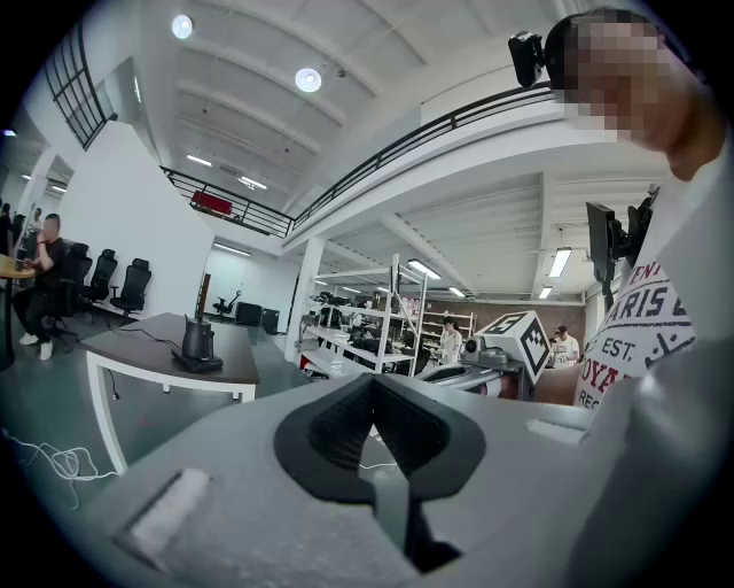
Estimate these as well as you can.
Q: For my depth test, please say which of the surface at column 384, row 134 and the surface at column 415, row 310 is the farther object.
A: surface at column 384, row 134
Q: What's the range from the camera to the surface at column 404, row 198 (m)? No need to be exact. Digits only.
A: 1.6
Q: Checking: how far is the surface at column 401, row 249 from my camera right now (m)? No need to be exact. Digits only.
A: 3.3
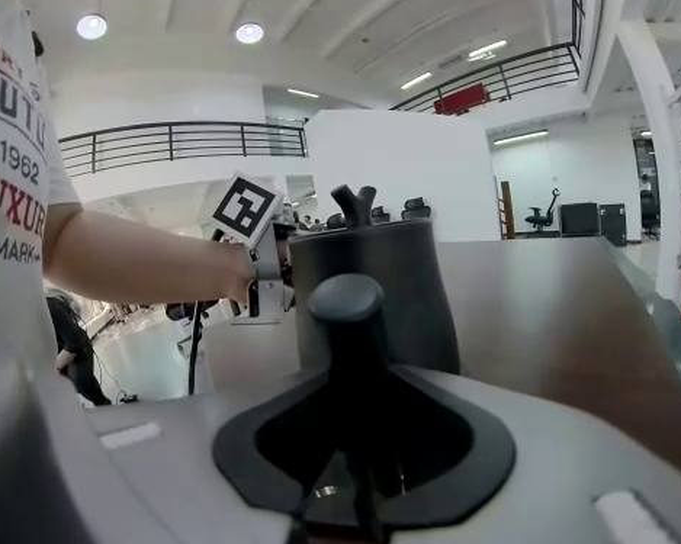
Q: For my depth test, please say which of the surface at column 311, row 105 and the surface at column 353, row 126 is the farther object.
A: surface at column 311, row 105
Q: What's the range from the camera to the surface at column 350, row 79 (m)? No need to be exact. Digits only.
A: 4.8
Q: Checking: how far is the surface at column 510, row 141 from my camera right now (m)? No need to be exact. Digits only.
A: 3.0
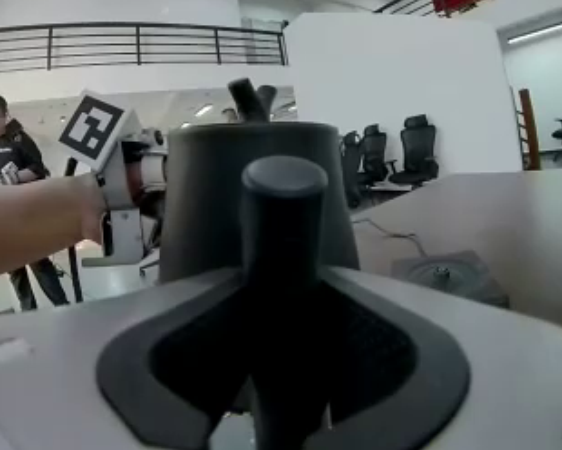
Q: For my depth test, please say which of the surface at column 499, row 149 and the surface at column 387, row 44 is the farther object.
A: surface at column 387, row 44
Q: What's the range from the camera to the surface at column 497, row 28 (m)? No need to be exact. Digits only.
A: 2.4
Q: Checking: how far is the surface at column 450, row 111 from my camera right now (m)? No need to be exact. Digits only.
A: 2.5
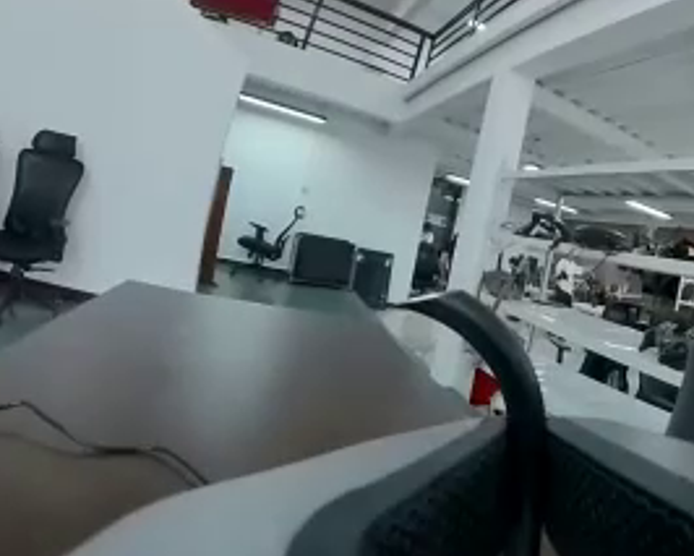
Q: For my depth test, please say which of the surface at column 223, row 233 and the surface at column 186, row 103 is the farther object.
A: surface at column 223, row 233
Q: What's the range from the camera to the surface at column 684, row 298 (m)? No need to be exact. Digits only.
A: 4.6
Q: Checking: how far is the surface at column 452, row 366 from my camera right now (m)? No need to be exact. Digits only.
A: 2.5
